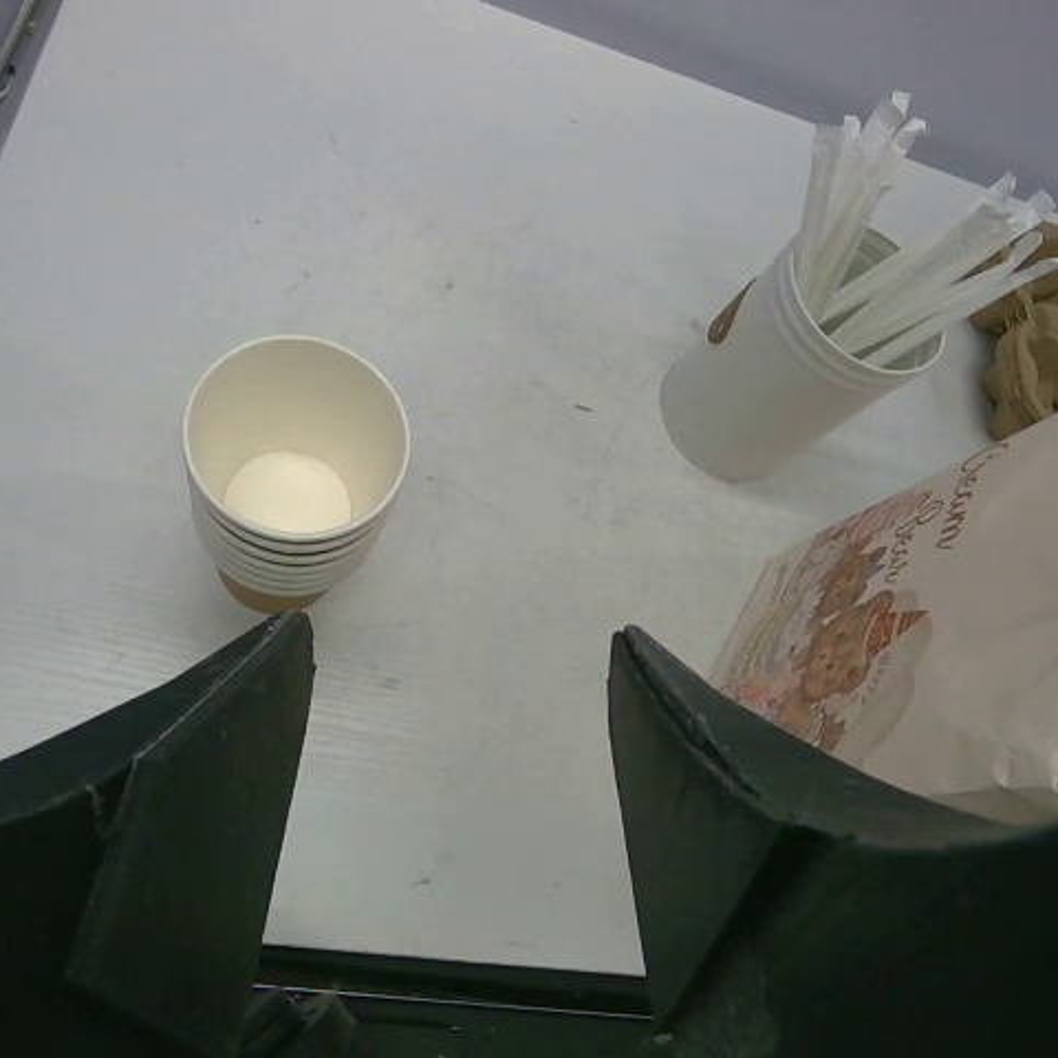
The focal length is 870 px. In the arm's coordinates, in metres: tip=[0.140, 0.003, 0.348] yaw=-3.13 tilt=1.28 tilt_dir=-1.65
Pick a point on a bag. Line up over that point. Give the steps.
Bag: pixel (959, 640)
Spot straight below the gripper: (289, 803)
Error right in the picture ≈ 0.233 m
Error up in the picture ≈ 0.050 m
Picture right, in the arm's axes = (cos(yaw), sin(yaw)) = (cos(-3.13), sin(-3.13)) = (-1.000, -0.012)
Picture up, in the arm's axes = (-sin(yaw), cos(yaw)) = (0.012, -1.000)
Move = error right × picture right + error up × picture up = 0.233 × (-1.000, -0.012) + 0.050 × (0.012, -1.000) = (-0.232, -0.053) m
Goal = tip + move = (0.140, 0.003) + (-0.232, -0.053) = (-0.092, -0.050) m
Length of the move = √((-0.232)² + (-0.053)²) = 0.238 m
Lined up before moving (within 0.02 m)? 0.238 ≥ 0.02, so no
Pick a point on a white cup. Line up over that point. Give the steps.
White cup: pixel (752, 397)
Spot straight below the gripper: (289, 803)
Error right in the picture ≈ 0.250 m
Error up in the picture ≈ 0.240 m
Picture right, in the arm's axes = (cos(yaw), sin(yaw)) = (cos(-3.13), sin(-3.13)) = (-1.000, -0.012)
Picture up, in the arm's axes = (-sin(yaw), cos(yaw)) = (0.012, -1.000)
Move = error right × picture right + error up × picture up = 0.250 × (-1.000, -0.012) + 0.240 × (0.012, -1.000) = (-0.247, -0.243) m
Goal = tip + move = (0.140, 0.003) + (-0.247, -0.243) = (-0.107, -0.240) m
Length of the move = √((-0.247)² + (-0.243)²) = 0.346 m
Lined up before moving (within 0.02 m)? 0.346 ≥ 0.02, so no
